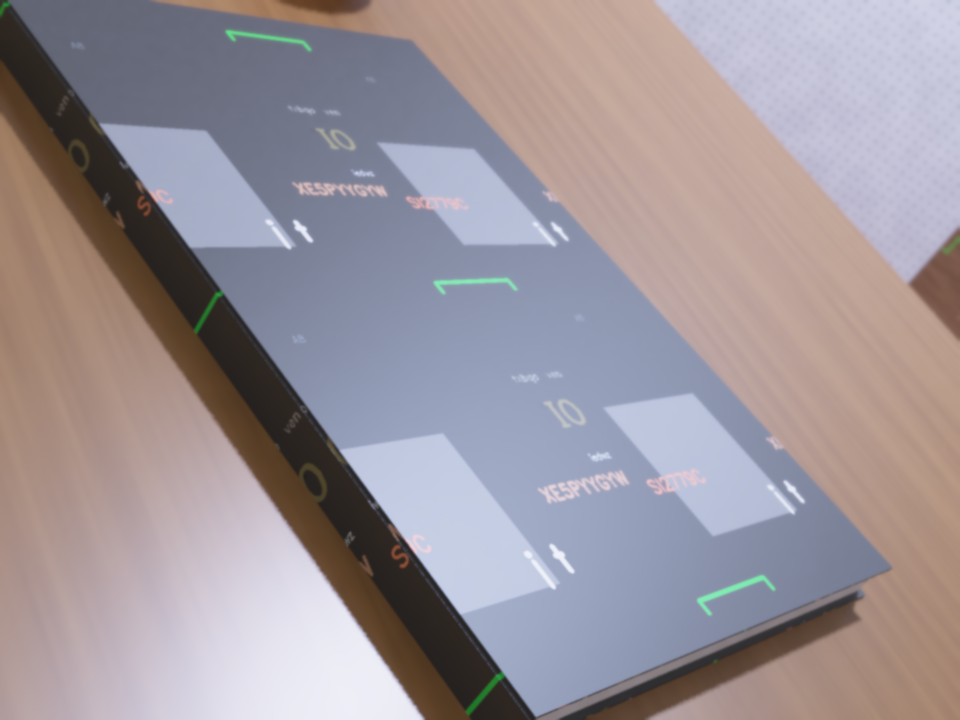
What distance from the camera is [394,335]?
0.357 metres

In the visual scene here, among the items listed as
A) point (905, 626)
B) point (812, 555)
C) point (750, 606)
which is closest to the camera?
point (750, 606)

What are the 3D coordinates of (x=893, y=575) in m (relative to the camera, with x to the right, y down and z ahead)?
(0.123, 0.064, 0.433)

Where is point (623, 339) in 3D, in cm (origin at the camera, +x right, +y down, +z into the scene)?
(4.2, -0.6, 42.3)

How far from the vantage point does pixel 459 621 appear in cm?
29.2

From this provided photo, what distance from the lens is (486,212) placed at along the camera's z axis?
437 millimetres

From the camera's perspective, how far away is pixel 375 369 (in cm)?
34.2

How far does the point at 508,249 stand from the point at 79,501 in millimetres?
181

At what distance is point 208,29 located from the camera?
0.428 meters

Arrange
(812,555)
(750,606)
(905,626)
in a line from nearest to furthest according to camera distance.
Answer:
(750,606), (812,555), (905,626)

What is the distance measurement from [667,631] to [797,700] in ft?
0.173

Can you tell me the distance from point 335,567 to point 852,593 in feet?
0.567

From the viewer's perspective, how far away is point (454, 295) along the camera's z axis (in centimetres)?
38.8

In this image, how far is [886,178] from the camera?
128.24 inches

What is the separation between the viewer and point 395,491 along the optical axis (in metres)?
0.311

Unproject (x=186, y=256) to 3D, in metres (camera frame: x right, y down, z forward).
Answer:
(-0.068, -0.024, 0.337)

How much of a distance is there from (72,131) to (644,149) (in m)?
0.285

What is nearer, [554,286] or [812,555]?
[812,555]

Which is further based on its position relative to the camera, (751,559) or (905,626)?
(905,626)

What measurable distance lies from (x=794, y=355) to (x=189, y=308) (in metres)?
0.252

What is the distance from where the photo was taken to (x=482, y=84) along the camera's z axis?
1.802ft

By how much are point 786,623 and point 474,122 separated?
197 millimetres

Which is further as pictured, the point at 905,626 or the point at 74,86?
the point at 905,626
